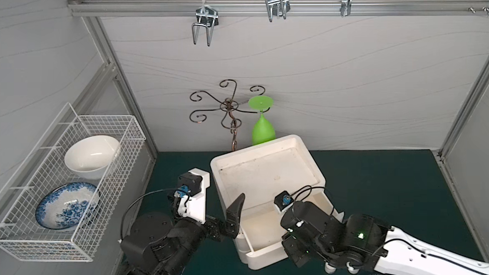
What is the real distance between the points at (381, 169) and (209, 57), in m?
0.739
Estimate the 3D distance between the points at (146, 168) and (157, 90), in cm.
35.0
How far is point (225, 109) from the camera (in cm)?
92.0
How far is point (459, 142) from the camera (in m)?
1.206
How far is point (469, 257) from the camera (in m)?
0.456
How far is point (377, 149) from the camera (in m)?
1.237
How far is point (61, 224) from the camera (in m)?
0.637
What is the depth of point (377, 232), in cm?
48.5
